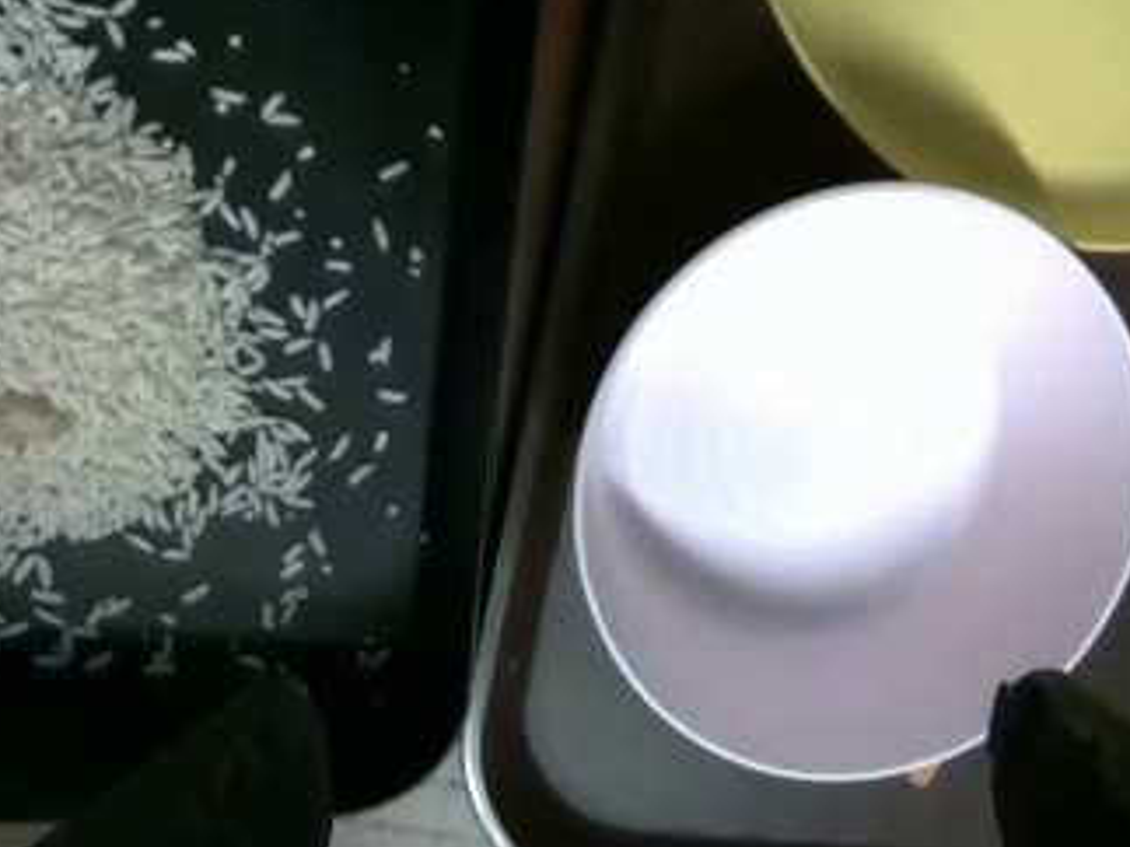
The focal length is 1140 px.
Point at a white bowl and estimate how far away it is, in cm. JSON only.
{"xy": [865, 470], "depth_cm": 26.6}
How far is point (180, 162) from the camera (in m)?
0.225
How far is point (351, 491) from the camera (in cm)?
24.4
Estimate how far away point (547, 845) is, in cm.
26.2
